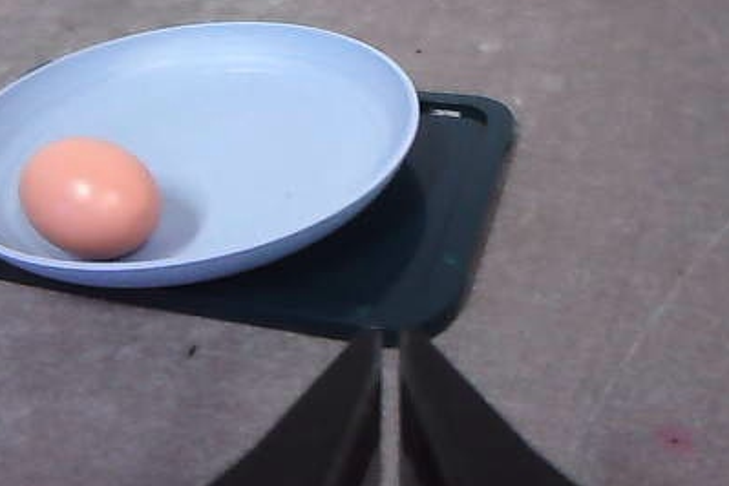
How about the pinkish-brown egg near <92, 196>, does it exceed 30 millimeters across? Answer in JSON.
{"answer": true}
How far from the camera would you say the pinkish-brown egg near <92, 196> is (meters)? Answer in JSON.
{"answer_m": 0.298}
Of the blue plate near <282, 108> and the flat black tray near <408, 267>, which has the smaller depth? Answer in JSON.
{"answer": "flat black tray"}
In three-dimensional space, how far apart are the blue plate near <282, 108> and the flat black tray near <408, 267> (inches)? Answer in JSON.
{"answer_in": 5.1}
